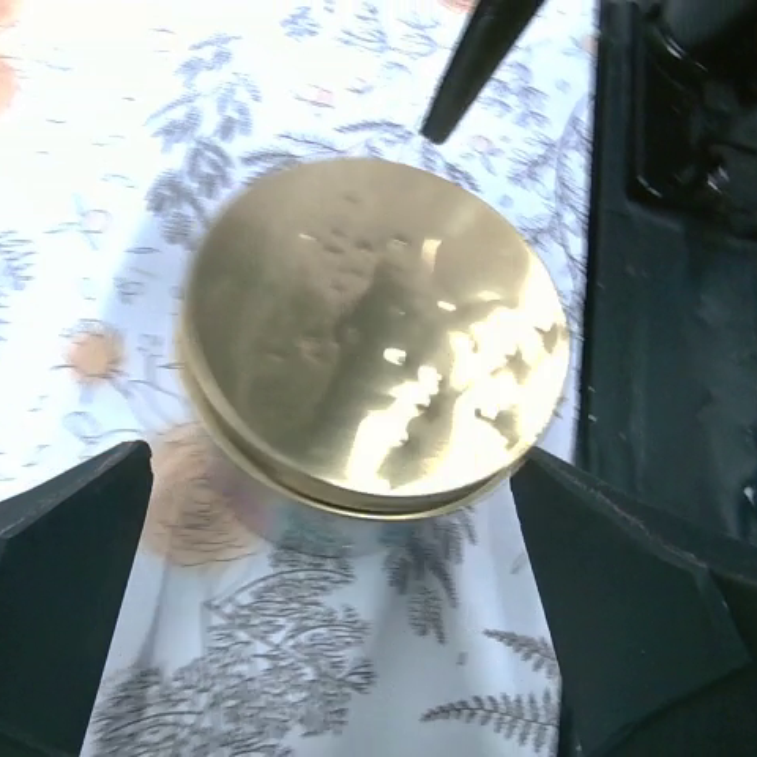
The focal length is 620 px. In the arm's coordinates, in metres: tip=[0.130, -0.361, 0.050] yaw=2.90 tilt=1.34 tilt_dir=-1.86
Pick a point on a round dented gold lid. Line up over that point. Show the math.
Round dented gold lid: pixel (374, 338)
Spot straight below the gripper: (330, 459)
Error right in the picture ≈ 0.004 m
Error up in the picture ≈ 0.014 m
Picture right, in the arm's axes = (cos(yaw), sin(yaw)) = (cos(2.90), sin(2.90)) = (-0.971, 0.239)
Picture up, in the arm's axes = (-sin(yaw), cos(yaw)) = (-0.239, -0.971)
Move = error right · picture right + error up · picture up = 0.004 · (-0.971, 0.239) + 0.014 · (-0.239, -0.971) = (-0.007, -0.013) m
Target = tip + move = (0.130, -0.361) + (-0.007, -0.013) = (0.123, -0.374) m
Length of the move = √((-0.007)² + (-0.013)²) = 0.015 m
Lined up before moving (within 0.02 m)? 0.015 < 0.02, so yes
